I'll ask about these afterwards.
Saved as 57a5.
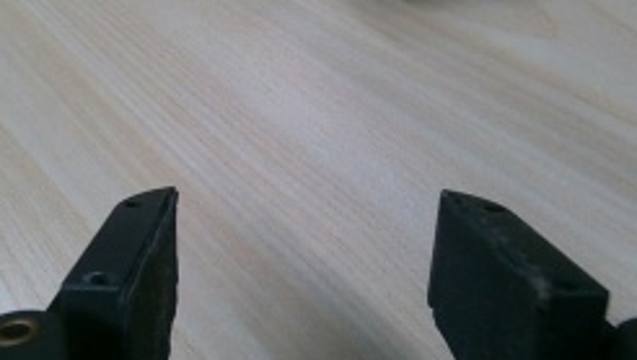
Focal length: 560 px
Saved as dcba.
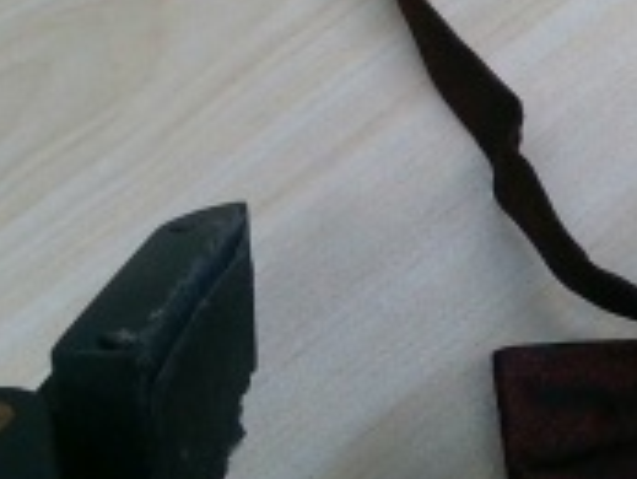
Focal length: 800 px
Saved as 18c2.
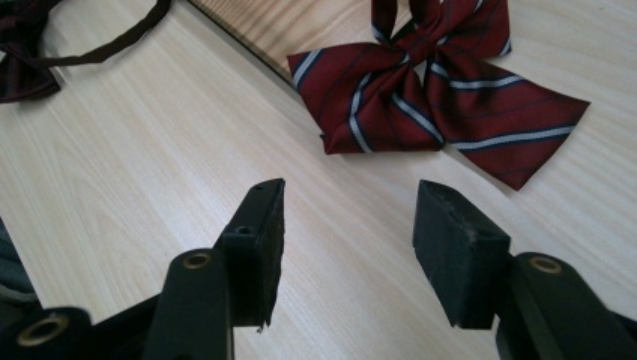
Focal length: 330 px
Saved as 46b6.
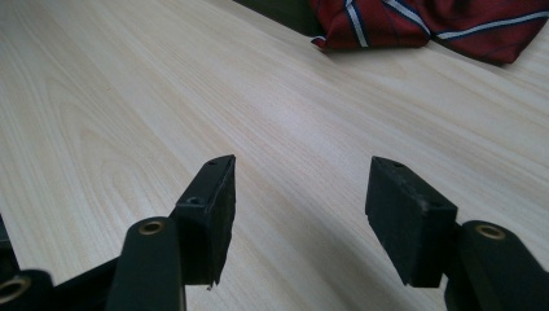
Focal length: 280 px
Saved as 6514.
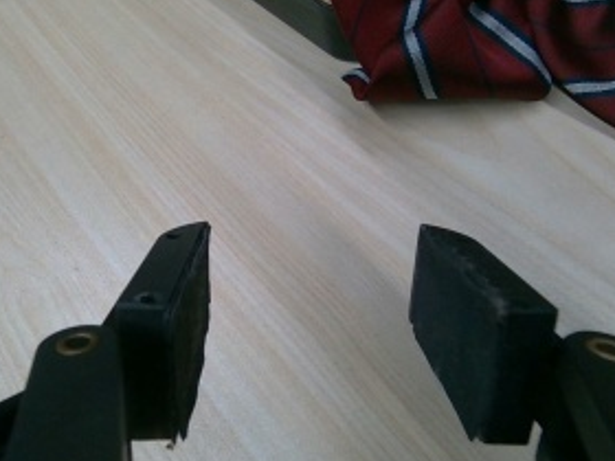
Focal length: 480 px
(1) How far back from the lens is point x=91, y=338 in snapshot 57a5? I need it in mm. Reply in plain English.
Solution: Point x=91, y=338 in snapshot 57a5 has a depth from the camera of 65 mm.
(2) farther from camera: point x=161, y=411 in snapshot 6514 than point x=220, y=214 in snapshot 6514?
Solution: No.
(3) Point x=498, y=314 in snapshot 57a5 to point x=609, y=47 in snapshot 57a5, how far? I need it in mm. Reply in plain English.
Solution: In the real scene, point x=498, y=314 in snapshot 57a5 and point x=609, y=47 in snapshot 57a5 are separated by 117 mm, point to point.
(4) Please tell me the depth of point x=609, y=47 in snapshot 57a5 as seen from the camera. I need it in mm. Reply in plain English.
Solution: Point x=609, y=47 in snapshot 57a5 is at a depth of 167 mm.
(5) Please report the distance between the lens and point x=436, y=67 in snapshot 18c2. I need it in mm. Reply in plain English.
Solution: The distance from the camera to point x=436, y=67 in snapshot 18c2 is 176 mm.
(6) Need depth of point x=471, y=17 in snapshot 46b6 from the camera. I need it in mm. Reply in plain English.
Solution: The camera depth at point x=471, y=17 in snapshot 46b6 is 176 mm.
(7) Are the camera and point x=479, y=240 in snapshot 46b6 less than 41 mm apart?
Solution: No.
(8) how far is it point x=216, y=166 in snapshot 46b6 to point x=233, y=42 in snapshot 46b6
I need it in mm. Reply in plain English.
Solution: The estimated distance from point x=233, y=42 in snapshot 46b6 to point x=216, y=166 in snapshot 46b6 is 153 mm.
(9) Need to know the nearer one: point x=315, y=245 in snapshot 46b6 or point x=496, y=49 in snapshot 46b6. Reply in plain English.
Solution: In the depth comparison of point x=315, y=245 in snapshot 46b6 and point x=496, y=49 in snapshot 46b6, the closer one is point x=315, y=245 in snapshot 46b6.
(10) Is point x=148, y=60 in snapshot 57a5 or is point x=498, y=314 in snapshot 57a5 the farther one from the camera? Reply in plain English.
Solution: Between point x=148, y=60 in snapshot 57a5 and point x=498, y=314 in snapshot 57a5, the more distant from the lens is point x=148, y=60 in snapshot 57a5.
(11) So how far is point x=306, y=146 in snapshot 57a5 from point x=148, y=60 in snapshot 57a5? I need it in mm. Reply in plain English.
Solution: From point x=306, y=146 in snapshot 57a5 to point x=148, y=60 in snapshot 57a5 it is 62 mm.
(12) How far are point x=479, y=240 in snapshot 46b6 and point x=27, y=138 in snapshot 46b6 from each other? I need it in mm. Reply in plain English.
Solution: distance from point x=479, y=240 in snapshot 46b6 to point x=27, y=138 in snapshot 46b6 is roughly 278 mm
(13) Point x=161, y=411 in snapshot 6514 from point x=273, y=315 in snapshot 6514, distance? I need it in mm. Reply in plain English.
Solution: The direct distance between point x=161, y=411 in snapshot 6514 and point x=273, y=315 in snapshot 6514 works out to 98 mm.
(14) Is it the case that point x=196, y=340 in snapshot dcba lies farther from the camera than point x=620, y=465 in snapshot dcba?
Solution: No.
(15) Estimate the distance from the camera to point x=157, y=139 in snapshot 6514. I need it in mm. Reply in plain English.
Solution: In camera coordinates, point x=157, y=139 in snapshot 6514 has a depth of 199 mm.
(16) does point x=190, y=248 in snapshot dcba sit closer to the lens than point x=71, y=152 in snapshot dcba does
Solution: Yes.
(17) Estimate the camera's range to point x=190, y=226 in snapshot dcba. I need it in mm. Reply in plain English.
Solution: Seen from the camera, point x=190, y=226 in snapshot dcba lies at a depth of 95 mm.
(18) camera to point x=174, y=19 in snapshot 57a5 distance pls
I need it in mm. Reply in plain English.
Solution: The camera's distance to point x=174, y=19 in snapshot 57a5 comes out to 186 mm.
